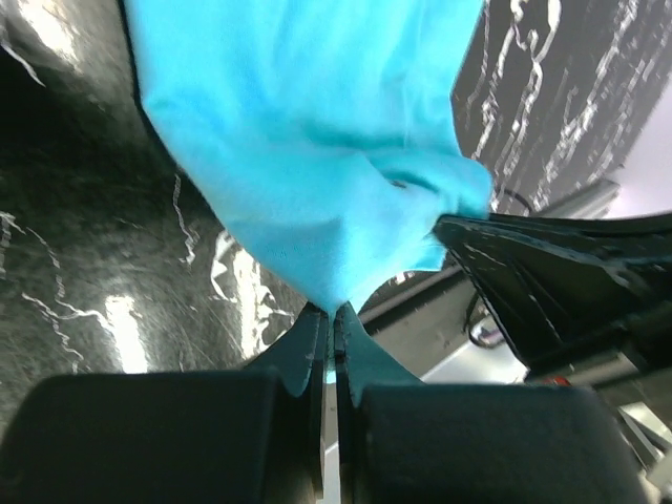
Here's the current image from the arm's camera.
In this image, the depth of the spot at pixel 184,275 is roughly 6 in.
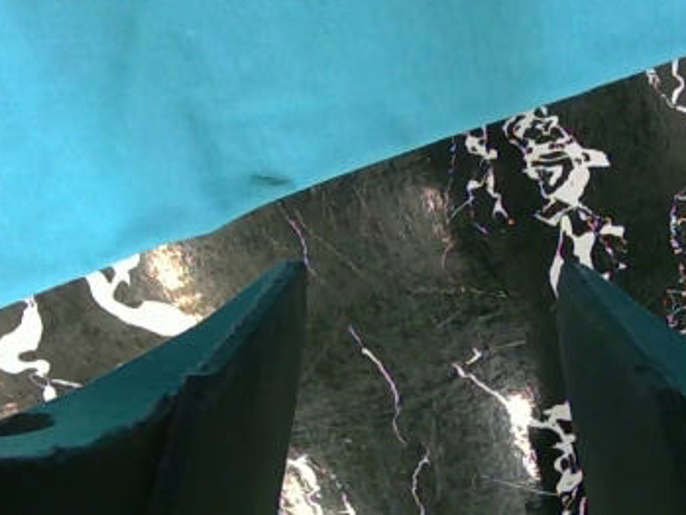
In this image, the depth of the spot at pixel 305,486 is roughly 11 in.
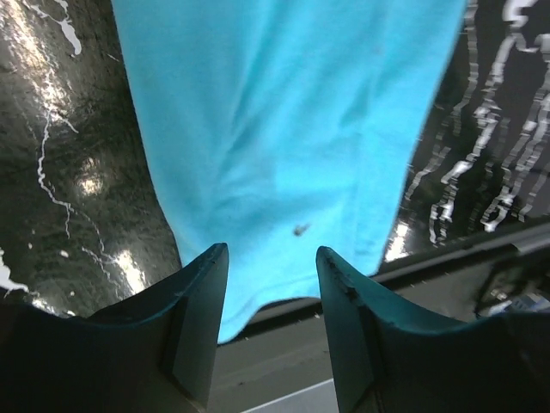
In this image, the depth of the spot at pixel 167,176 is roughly 6 in.
